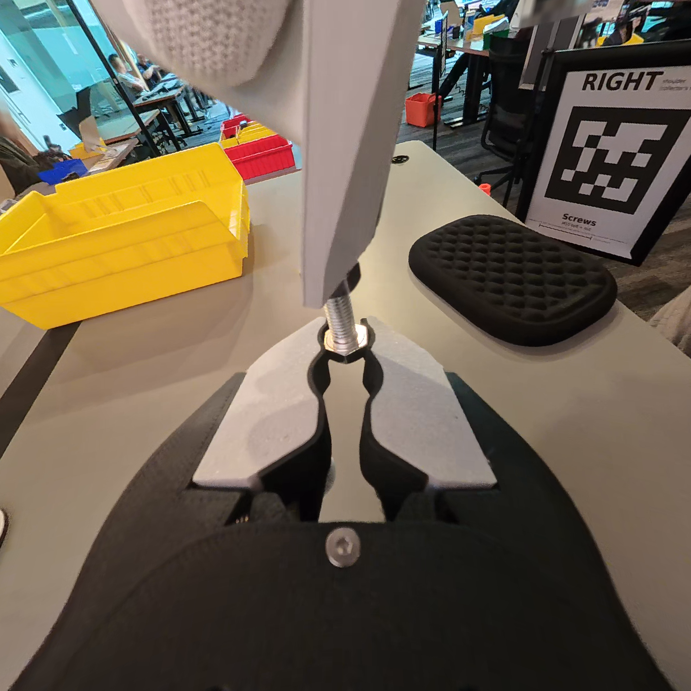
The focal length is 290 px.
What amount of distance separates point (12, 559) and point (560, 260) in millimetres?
500

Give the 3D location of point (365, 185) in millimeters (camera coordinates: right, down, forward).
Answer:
(4, -32, 58)

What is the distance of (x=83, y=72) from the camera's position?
4888 mm

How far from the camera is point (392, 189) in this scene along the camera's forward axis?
0.46m

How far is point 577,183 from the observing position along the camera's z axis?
538 millimetres

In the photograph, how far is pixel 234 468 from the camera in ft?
0.21

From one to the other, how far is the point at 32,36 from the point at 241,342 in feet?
26.63

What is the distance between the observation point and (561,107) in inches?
19.21

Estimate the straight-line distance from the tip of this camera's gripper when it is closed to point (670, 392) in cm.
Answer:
23.5

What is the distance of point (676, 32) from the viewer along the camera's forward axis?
2.53 meters

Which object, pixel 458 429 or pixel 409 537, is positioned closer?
pixel 409 537

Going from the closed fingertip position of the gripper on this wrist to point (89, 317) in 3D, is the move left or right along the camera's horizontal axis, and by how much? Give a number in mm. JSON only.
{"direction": "left", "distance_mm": 330}

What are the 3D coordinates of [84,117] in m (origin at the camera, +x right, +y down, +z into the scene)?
(-2.306, -2.014, 2.561)

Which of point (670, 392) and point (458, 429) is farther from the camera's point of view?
point (670, 392)

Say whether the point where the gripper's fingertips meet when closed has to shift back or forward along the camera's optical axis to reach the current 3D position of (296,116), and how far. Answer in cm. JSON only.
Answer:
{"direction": "back", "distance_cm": 8.9}

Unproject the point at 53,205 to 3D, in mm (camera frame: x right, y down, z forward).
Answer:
(-434, -208, 431)

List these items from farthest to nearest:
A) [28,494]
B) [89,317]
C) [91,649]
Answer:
1. [89,317]
2. [28,494]
3. [91,649]

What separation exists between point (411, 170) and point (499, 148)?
2332 mm

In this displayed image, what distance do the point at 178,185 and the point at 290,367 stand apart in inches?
19.54

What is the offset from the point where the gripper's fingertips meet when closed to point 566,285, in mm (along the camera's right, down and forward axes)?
(192, -42, 110)

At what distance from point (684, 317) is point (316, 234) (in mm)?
393

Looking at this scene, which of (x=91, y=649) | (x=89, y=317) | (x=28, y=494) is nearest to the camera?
(x=91, y=649)

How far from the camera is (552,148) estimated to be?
0.53 meters

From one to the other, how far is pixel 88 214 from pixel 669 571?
710mm

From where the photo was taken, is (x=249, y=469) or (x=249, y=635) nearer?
(x=249, y=635)

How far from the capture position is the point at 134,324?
1.167 feet

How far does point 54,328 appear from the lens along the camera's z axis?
1.245ft
